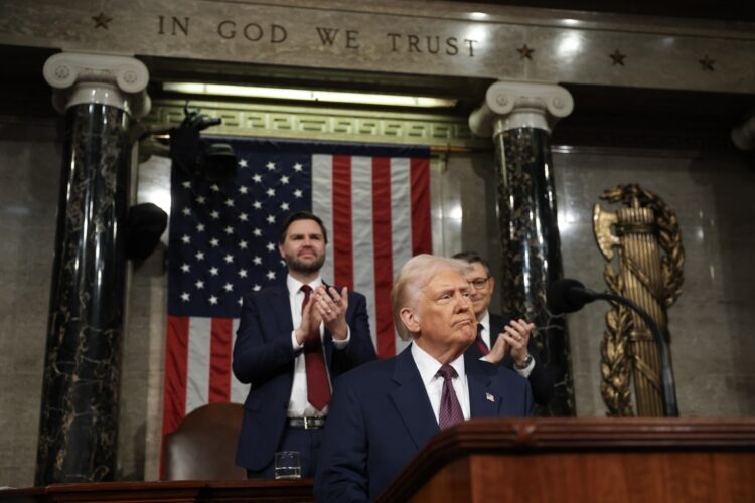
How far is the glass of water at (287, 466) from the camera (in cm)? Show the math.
Edge pixels: (287, 450), (287, 478)
Real size ≈ 11.1 cm
Size in the image = 478 - 450 = 28 px
Focal length ≈ 960 px
Distance from the camera = focal length * real size / size in the image = 960 * 11.1 / 28 = 380.6 cm
